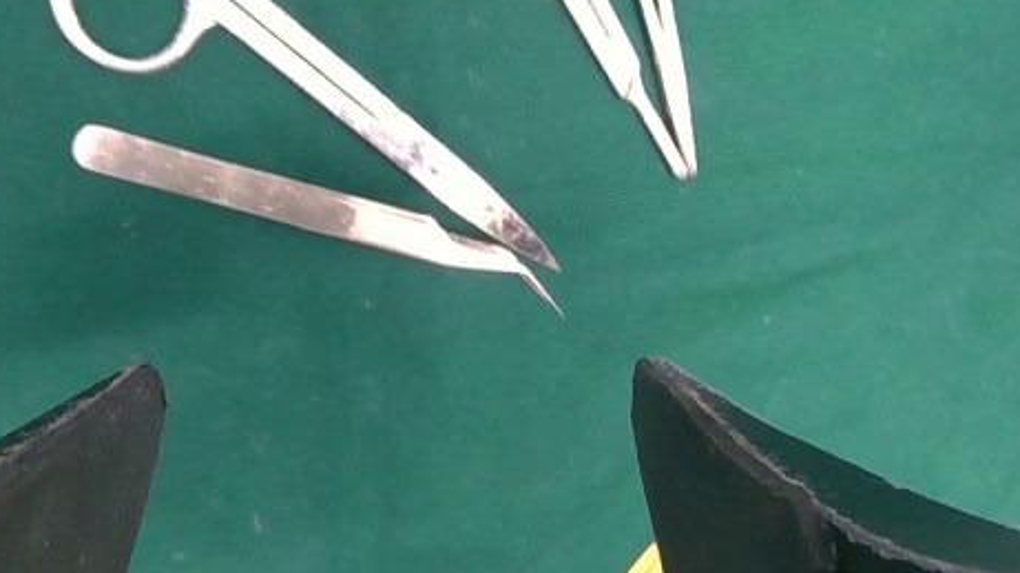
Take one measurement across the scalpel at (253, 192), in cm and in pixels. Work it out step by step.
Real size ~ 11.3 cm
Edges: (76, 139), (532, 275)
Size in pixels = sqrt((532 - 76)**2 + (275 - 139)**2) = 476 px
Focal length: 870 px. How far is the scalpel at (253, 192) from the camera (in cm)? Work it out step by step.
Distance from the camera = focal length * real size / size in pixels = 870 * 11.3 / 476 = 20.7 cm
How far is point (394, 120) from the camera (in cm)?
20.0
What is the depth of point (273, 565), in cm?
22.3
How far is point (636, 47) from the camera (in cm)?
21.7
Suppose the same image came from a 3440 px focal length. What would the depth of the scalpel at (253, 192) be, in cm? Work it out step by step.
Distance from the camera = focal length * real size / size in pixels = 3440 * 11.3 / 476 = 81.7 cm
